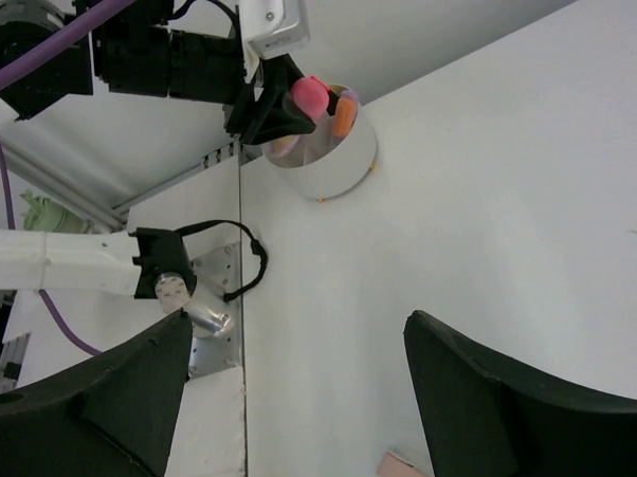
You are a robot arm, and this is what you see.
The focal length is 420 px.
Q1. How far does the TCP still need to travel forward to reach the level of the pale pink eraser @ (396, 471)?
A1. 0.021 meters

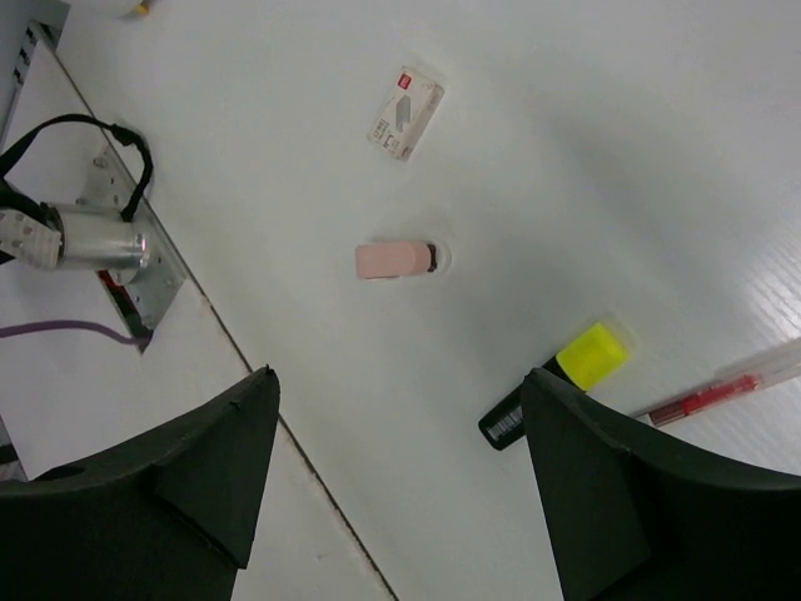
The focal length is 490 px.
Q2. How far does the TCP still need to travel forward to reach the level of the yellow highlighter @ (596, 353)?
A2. 0.081 meters

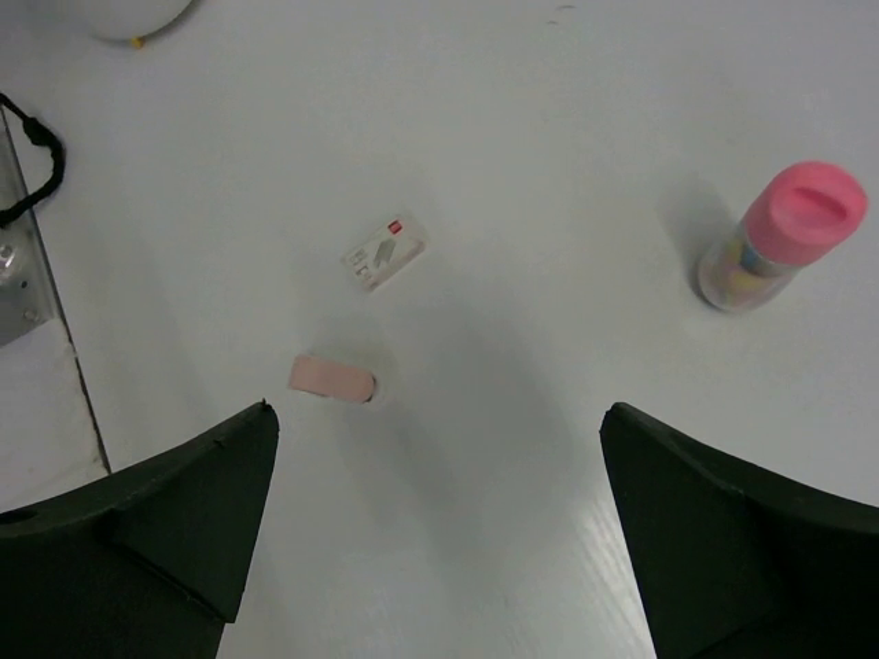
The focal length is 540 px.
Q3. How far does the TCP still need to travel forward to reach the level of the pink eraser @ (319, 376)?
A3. 0.136 meters

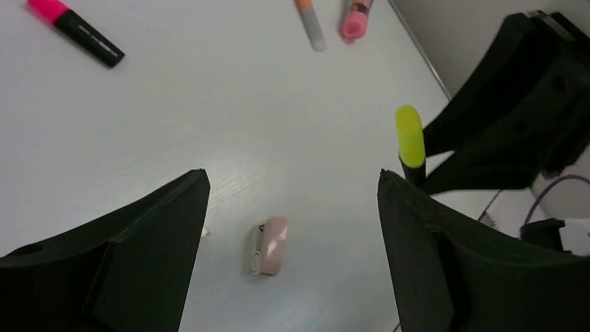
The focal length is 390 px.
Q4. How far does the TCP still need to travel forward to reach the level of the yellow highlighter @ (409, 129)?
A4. 0.067 meters

